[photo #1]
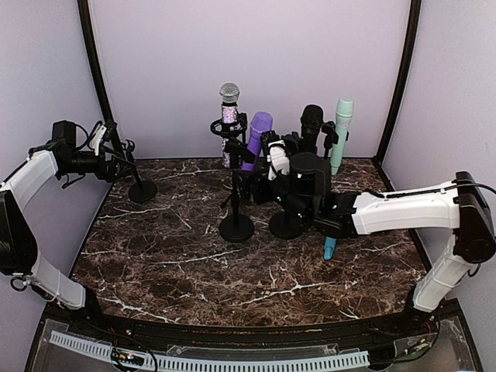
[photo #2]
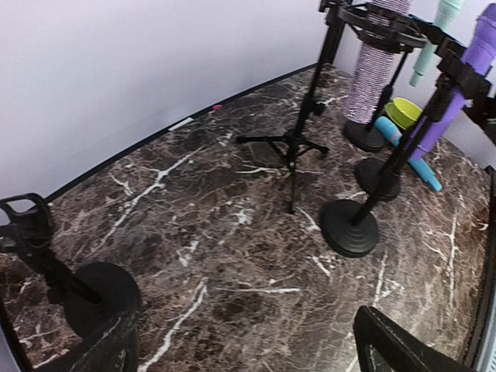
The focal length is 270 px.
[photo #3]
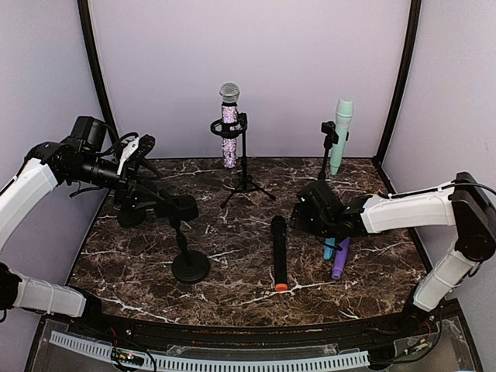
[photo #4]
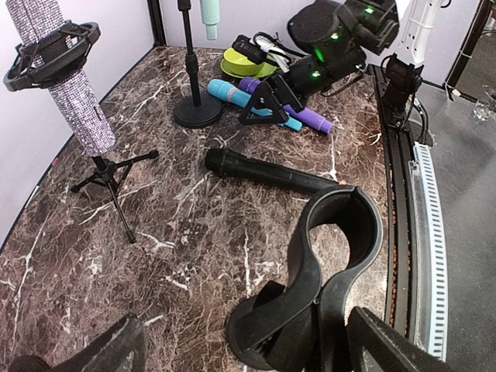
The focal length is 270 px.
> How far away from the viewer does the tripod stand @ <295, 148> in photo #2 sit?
It's 44.5cm away.
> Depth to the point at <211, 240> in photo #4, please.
40.6cm.
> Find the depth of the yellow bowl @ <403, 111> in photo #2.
Somewhere near 67.4cm.
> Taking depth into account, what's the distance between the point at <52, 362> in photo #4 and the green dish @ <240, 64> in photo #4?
roughly 71.8cm
